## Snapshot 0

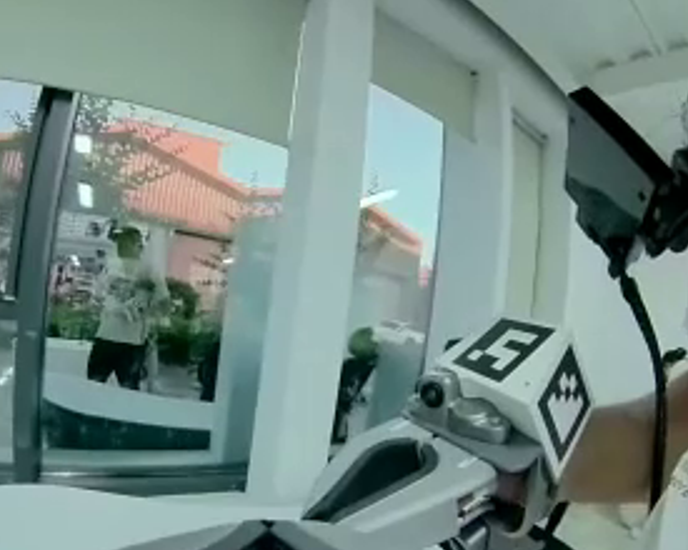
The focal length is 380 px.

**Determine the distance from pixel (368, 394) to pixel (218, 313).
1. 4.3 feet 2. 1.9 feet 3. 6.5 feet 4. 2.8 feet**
4

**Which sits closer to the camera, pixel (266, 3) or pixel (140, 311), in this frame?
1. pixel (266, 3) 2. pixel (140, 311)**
2

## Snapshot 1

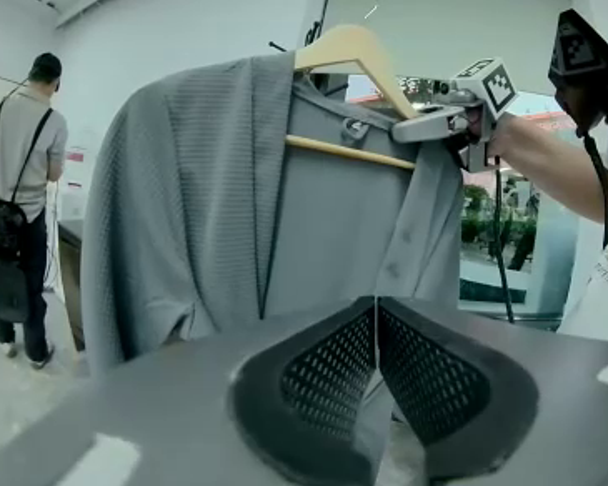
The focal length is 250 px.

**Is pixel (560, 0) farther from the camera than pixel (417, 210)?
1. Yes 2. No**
1

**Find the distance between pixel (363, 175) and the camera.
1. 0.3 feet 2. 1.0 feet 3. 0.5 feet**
2

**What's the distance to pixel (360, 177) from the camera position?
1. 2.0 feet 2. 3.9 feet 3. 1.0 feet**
3

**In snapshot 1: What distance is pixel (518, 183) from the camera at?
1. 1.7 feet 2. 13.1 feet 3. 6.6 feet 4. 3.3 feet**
4

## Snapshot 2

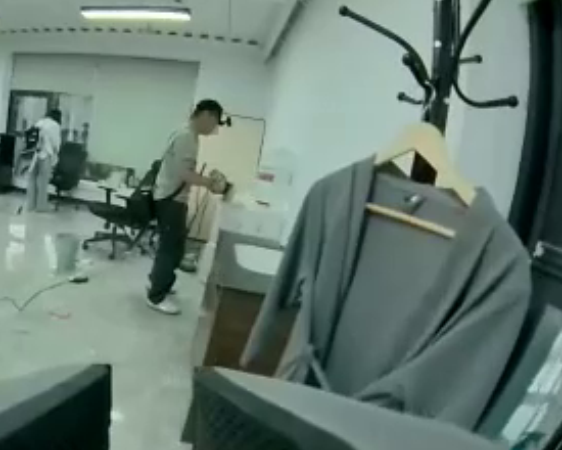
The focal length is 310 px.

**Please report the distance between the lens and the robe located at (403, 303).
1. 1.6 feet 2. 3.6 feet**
1

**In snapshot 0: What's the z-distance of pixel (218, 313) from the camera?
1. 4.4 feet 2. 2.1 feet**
1

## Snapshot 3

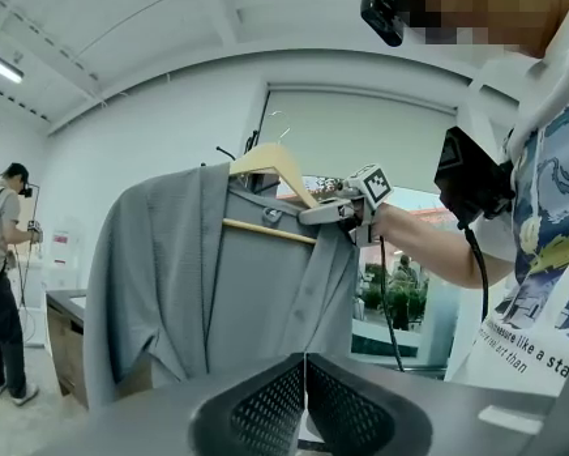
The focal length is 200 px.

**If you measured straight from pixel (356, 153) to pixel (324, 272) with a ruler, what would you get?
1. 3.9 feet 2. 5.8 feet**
1

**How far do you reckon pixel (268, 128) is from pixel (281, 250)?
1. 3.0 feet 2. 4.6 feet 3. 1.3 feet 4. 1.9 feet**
2

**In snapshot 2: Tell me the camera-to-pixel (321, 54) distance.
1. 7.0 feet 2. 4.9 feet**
1

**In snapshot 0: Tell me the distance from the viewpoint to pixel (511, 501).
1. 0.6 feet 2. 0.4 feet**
1

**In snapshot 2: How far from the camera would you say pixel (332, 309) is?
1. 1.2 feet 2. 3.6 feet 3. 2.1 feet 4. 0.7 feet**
3

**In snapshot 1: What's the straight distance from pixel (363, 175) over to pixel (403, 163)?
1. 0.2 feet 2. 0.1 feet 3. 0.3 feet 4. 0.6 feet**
1

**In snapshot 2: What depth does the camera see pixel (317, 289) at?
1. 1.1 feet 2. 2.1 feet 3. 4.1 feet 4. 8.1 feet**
2

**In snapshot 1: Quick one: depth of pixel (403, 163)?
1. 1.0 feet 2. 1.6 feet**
1

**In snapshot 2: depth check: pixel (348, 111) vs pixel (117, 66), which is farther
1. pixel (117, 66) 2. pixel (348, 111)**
1

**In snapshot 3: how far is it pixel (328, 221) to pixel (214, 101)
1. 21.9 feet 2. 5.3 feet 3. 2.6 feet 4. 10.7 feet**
2

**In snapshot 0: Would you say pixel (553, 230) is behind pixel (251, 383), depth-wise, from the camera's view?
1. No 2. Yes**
2

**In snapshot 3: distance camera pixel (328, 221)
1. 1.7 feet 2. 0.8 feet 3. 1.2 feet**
3

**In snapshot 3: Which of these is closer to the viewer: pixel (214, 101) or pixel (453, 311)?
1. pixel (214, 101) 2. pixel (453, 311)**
2

